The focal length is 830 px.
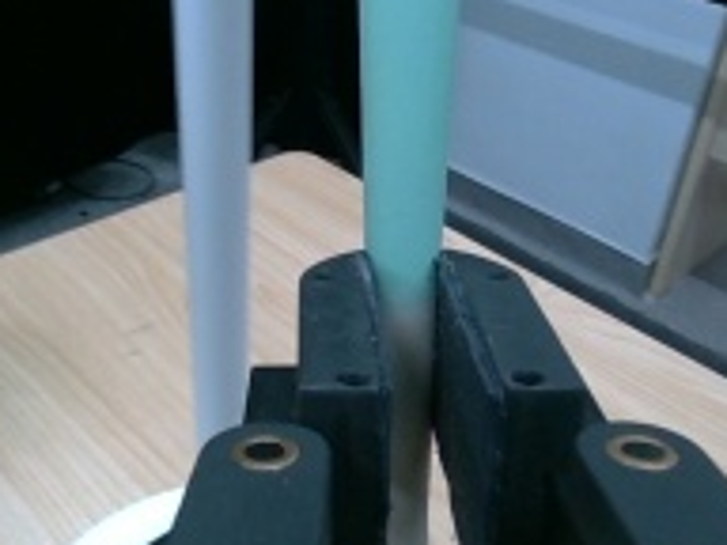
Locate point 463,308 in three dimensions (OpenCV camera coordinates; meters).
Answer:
(0.011, 0.004, 0.092)

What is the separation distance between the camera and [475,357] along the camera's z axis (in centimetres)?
8.4

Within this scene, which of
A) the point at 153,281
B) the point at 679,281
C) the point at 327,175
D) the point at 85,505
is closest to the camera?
the point at 85,505

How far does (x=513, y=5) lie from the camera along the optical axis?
1.658 m

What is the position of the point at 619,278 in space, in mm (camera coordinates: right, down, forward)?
(528, 12, 1726)

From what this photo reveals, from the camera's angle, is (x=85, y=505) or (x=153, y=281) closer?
(x=85, y=505)

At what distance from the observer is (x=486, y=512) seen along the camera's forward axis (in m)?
0.080

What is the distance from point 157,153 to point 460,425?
6.937ft

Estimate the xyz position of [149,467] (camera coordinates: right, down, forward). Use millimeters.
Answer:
(-125, 114, 478)

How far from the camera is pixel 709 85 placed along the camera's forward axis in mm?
1445

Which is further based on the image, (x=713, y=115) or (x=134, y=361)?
(x=713, y=115)

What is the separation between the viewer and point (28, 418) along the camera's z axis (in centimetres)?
50.2

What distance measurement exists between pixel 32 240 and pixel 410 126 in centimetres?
182.2

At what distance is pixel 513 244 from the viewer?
182.8cm

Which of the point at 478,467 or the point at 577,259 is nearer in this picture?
the point at 478,467

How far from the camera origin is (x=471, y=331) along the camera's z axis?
3.48 inches

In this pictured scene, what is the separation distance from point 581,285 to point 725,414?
1196mm

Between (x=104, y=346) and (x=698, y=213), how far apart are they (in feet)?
4.514

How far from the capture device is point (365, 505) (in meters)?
0.078

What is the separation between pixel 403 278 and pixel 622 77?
61.69 inches

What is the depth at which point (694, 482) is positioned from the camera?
0.219ft

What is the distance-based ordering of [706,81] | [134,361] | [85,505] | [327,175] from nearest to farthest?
[85,505]
[134,361]
[327,175]
[706,81]

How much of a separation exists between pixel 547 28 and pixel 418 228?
64.59 inches
